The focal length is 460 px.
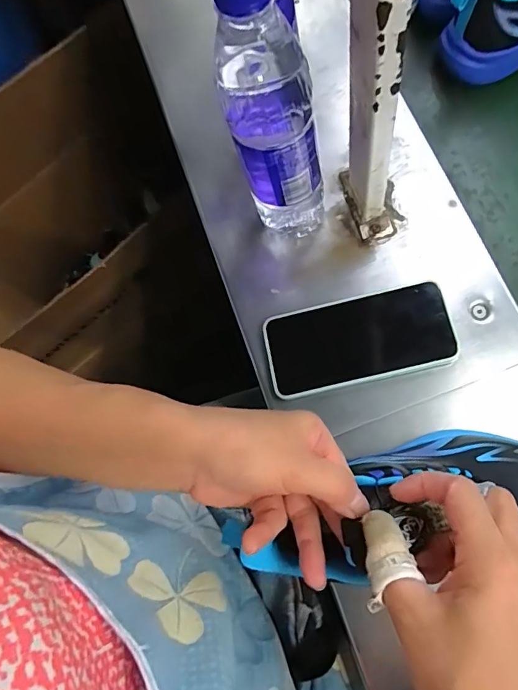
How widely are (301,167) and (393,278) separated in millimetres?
132

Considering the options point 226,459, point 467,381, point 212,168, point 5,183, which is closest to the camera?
point 226,459

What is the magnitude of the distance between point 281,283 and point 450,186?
19.0cm

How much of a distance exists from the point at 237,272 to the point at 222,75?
182 mm

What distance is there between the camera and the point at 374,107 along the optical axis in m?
0.293

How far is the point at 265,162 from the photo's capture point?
12.93 inches

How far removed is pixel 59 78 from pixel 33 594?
2.873 ft

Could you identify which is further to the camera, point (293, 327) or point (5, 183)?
point (5, 183)

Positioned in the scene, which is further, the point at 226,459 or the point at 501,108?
the point at 501,108

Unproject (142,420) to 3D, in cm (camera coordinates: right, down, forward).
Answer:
(-6.1, 4.0, 25.6)

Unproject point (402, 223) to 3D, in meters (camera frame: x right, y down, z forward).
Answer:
(0.137, -0.115, 0.424)

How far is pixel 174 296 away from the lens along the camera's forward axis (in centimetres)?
77.3

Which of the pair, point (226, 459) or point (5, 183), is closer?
point (226, 459)

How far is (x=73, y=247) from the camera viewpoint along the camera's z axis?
1.120m

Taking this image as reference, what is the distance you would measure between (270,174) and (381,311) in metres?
0.145

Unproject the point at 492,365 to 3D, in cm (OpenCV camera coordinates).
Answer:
(20.2, 1.8, 37.7)

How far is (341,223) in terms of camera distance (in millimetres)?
437

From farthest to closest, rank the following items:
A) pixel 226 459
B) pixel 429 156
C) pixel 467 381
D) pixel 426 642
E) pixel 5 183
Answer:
pixel 5 183, pixel 429 156, pixel 467 381, pixel 226 459, pixel 426 642

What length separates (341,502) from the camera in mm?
254

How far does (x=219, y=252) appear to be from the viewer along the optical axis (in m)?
0.459

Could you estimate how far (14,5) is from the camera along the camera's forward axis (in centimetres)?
121.1

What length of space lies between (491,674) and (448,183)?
399 mm

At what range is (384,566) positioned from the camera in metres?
0.220
